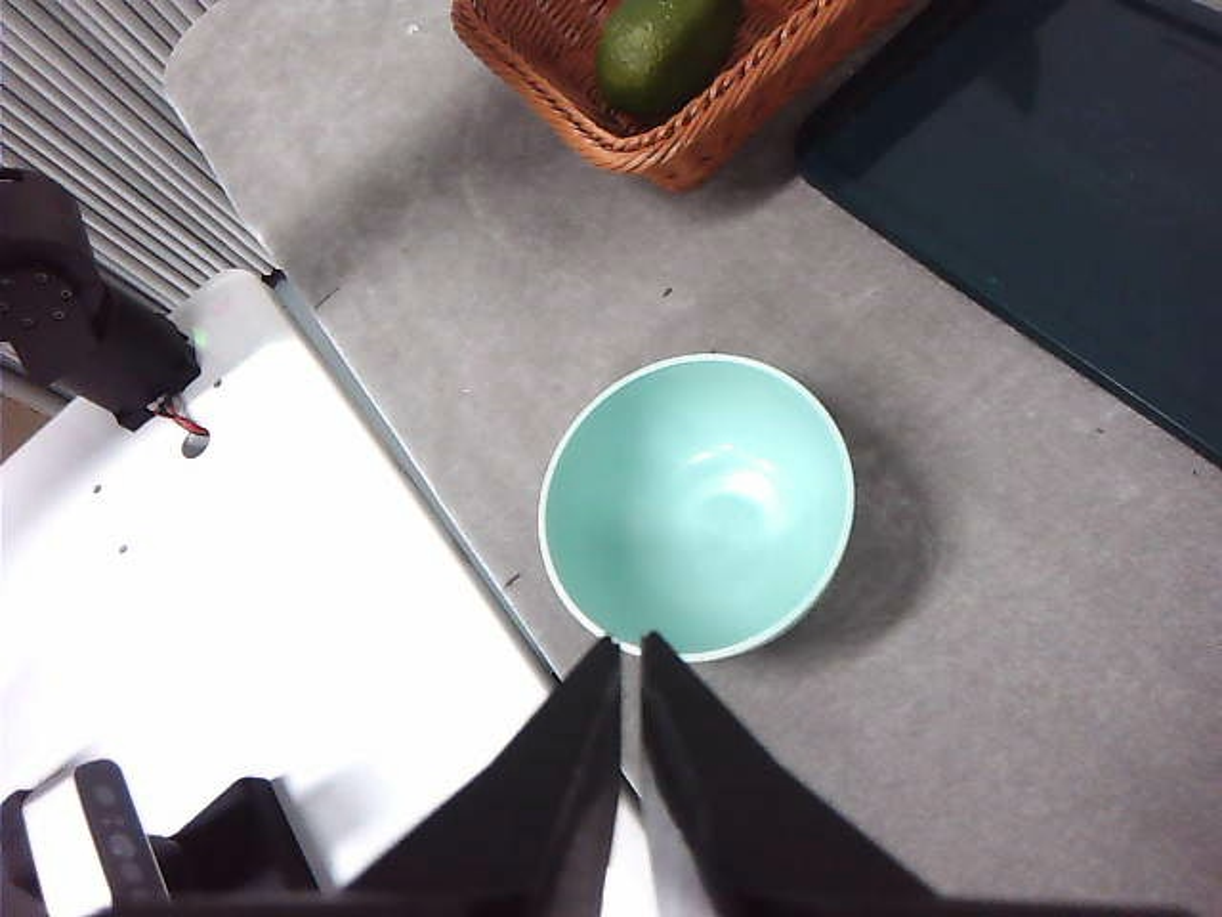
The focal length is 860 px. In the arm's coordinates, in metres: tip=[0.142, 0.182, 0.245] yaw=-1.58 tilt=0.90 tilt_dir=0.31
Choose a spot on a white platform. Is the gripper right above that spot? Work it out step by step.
White platform: pixel (231, 633)
Spot straight below the gripper: (854, 804)
Gap right in the picture ≈ -0.295 m
Gap up in the picture ≈ 0.086 m
Picture right, in the arm's axes = (cos(yaw), sin(yaw)) = (cos(-1.58), sin(-1.58)) = (-0.009, -1.000)
Picture up, in the arm's axes = (-sin(yaw), cos(yaw)) = (1.000, -0.009)
Move = gap right · picture right + gap up · picture up = -0.295 · (-0.009, -1.000) + 0.086 · (1.000, -0.009) = (0.089, 0.294) m
New position = tip + move = (0.142, 0.182) + (0.089, 0.294) = (0.231, 0.476) m
Length of the move = √(0.089² + 0.294²) = 0.307 m
Lined up (within 0.02 m)? 0.307 ≥ 0.02, so no
